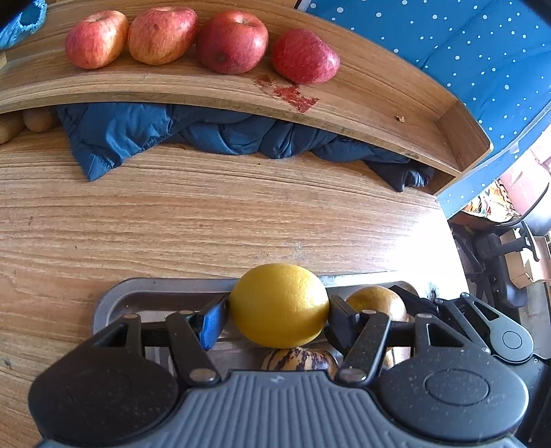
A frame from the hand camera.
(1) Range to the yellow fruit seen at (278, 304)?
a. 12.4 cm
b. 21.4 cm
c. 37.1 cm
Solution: a.
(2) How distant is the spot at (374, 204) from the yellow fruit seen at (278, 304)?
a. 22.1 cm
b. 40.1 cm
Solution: a.
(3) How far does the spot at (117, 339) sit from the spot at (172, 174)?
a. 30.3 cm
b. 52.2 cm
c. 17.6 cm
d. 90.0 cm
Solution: c.
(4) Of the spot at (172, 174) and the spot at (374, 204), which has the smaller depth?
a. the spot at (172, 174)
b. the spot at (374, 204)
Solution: a.
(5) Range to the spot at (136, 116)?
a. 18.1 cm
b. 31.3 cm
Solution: a.
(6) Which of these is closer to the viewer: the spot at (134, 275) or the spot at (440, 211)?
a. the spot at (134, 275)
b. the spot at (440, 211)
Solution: a.
